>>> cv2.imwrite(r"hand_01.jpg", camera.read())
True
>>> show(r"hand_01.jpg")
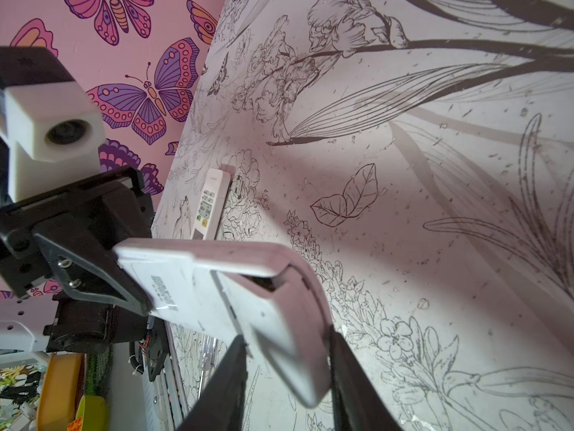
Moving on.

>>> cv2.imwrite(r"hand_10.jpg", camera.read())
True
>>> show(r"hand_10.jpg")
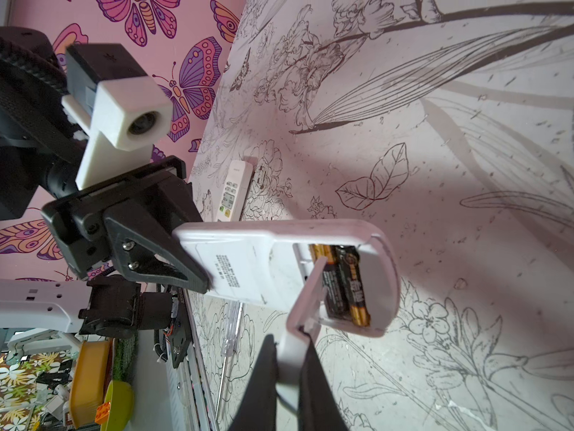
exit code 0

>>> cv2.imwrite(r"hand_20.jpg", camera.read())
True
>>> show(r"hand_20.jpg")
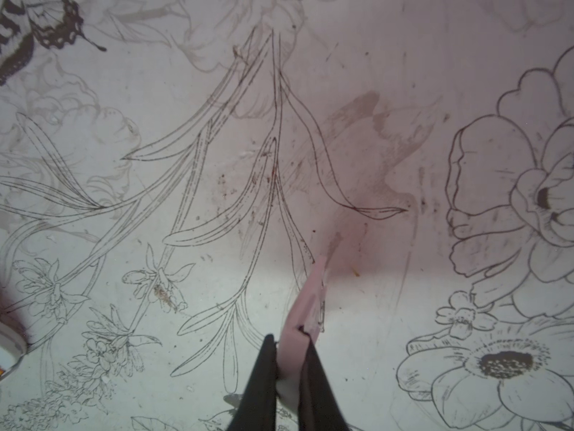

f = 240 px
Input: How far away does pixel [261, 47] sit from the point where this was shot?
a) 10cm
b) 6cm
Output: a
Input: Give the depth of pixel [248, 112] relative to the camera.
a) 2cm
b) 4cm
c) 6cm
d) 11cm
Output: d
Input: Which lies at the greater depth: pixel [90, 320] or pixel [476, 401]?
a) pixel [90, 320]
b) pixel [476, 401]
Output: a
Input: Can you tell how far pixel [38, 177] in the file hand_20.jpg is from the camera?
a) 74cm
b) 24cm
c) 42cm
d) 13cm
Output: d
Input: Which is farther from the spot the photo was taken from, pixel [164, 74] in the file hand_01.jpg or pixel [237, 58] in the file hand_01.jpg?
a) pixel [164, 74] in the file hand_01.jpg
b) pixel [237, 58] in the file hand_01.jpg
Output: a
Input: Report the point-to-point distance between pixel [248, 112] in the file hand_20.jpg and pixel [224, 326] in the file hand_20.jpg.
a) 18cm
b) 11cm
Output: b
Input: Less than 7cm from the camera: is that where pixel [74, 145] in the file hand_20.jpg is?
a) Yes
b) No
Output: b
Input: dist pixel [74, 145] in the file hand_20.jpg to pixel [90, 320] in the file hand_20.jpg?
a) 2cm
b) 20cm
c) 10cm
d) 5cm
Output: c
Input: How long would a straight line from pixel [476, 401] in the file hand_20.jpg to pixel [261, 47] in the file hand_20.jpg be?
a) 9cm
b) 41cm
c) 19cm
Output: c
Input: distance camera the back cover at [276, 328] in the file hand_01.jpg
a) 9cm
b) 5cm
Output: a
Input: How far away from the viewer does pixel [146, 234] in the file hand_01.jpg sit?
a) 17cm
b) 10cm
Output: a
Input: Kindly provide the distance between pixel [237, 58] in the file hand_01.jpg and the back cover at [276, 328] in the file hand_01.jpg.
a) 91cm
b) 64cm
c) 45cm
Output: c
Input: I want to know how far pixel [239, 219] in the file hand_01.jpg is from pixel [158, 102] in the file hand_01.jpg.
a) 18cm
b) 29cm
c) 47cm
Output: c
